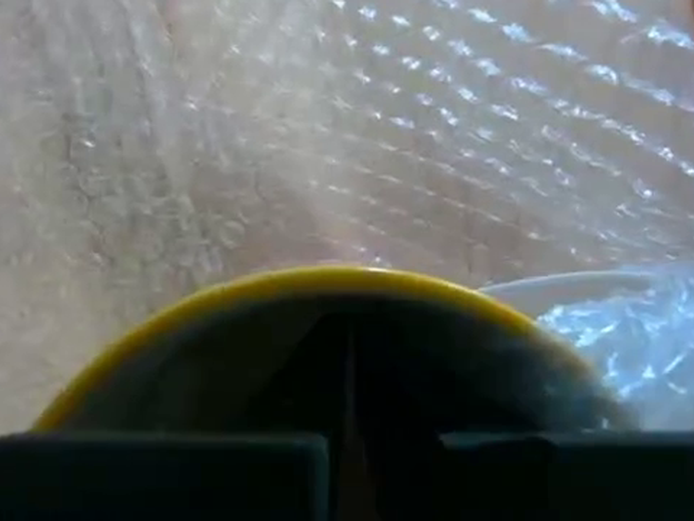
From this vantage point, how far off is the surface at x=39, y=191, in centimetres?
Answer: 11.9 cm.
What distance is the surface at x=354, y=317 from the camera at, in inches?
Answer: 4.1 in.
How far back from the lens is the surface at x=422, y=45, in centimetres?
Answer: 13.2 cm.
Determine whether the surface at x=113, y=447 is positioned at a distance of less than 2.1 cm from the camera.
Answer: Nope.
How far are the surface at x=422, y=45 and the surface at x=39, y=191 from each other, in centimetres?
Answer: 11.1 cm.
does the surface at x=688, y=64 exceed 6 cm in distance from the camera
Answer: Yep.
